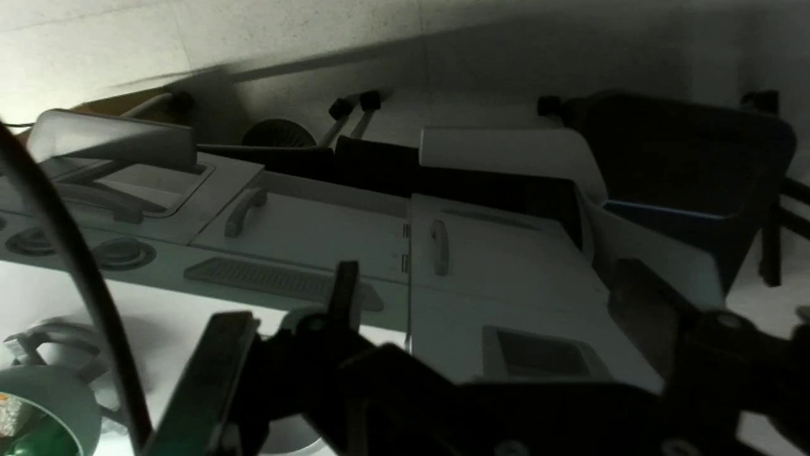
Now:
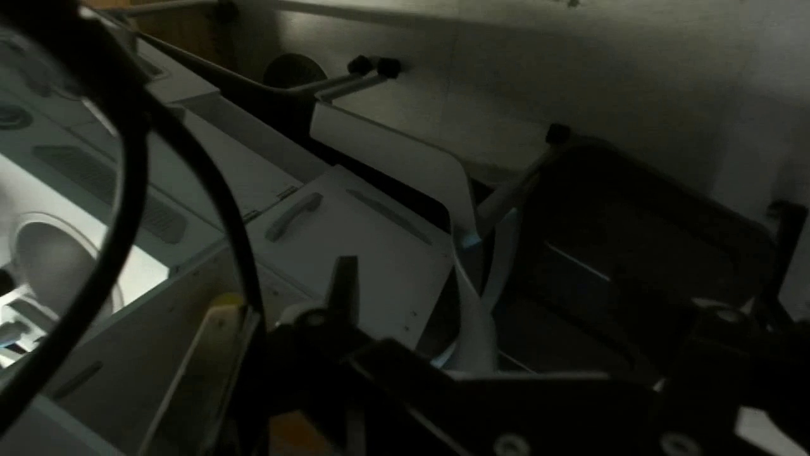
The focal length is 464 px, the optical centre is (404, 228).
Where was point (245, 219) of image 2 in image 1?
[405, 265]
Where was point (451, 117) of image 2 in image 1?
[443, 126]
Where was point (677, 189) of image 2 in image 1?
[695, 107]
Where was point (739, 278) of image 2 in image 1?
[770, 164]
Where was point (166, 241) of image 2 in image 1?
[373, 310]
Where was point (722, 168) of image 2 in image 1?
[694, 84]
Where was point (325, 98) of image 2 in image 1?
[357, 140]
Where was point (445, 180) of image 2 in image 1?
[569, 156]
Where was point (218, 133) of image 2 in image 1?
[305, 202]
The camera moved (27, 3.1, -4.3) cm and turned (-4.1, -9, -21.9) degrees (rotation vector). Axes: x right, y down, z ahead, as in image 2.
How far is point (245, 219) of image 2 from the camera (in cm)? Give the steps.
In image 1: (405, 265)
Lens distortion: small
Corrected for the turn = (405, 265) rotated by (4.1, 9, 21.9) degrees = (469, 244)
Disparity in x = 469 - 245 = 224 px
Pixels from centre = 469 - 404 = 65 px
Depth = (focal length × move right - pixels from centre × move ahead) / disparity = (464 × 27 - 65 × (-4.3)) / 224 = (12528 - (-279.5)) / 224 = 12807.5 / 224 = 57.2 cm
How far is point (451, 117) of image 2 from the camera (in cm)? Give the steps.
In image 1: (443, 126)
Lens distortion: small
Corrected for the turn = (443, 126) rotated by (4.1, 9, 21.9) degrees = (562, 125)
Disparity in x = 562 - 451 = 111 px
Pixels from centre = 562 - 404 = 158 px
Depth = (focal length × move right - pixels from centre × move ahead) / disparity = (464 × 27 - 158 × (-4.3)) / 111 = (12528 - (-679.4)) / 111 = 13207.4 / 111 = 119.0 cm
